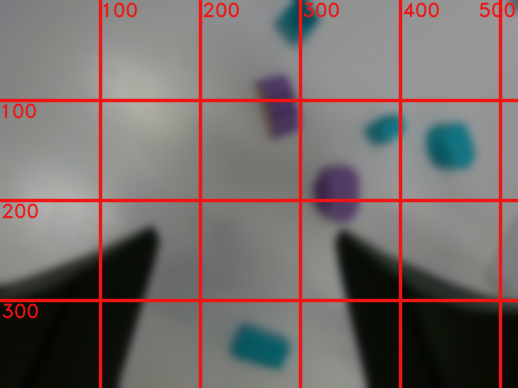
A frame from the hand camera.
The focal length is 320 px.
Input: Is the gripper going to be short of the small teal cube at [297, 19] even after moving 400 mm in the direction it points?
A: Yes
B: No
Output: B
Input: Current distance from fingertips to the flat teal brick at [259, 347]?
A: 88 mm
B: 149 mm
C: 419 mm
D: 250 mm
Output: D
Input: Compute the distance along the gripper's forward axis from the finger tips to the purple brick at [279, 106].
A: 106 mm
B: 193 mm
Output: B
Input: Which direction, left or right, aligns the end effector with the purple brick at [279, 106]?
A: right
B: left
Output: A
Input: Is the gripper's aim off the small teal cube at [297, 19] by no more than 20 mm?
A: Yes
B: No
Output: B
